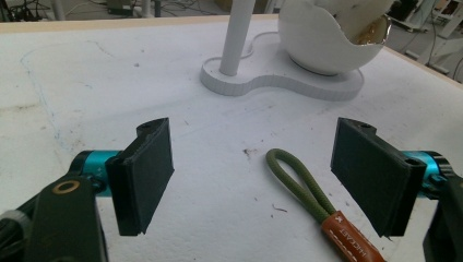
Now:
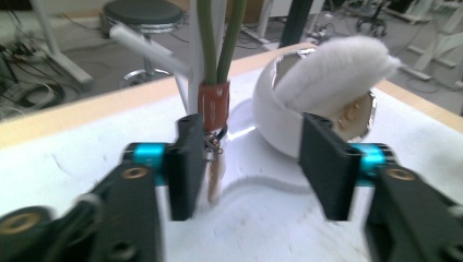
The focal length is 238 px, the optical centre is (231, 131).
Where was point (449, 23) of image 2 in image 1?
[446, 28]
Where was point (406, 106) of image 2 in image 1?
[409, 64]
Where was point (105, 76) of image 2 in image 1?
hidden
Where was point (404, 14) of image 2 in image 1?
[403, 22]
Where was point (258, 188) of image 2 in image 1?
[281, 89]
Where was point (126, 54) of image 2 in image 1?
hidden
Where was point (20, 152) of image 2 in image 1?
[66, 36]
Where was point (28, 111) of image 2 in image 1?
hidden
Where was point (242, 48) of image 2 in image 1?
hidden
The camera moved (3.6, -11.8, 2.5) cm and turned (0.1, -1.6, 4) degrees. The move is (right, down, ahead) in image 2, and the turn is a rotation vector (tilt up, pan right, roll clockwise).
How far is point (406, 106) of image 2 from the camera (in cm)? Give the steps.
In image 1: (409, 64)
Lens distortion: small
Without the rotation = (409, 64) rotated by (-0.1, 1.6, -4) degrees = (414, 50)
Disparity in y = 50 − 106 = -56 px
Pixels from centre = 50 − 131 = -81 px
Depth = (focal length × move down − pixels from centre × move ahead) / disparity = (238 × (-11.8) − (-81) × 2.5) / (-56) = (-2808.4 − (-202.5)) / (-56) = -2605.9 / (-56) = 46.5 cm
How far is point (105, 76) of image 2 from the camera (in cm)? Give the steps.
In image 1: hidden, so can't triangulate
Depth by eye ≈ 143.6 cm
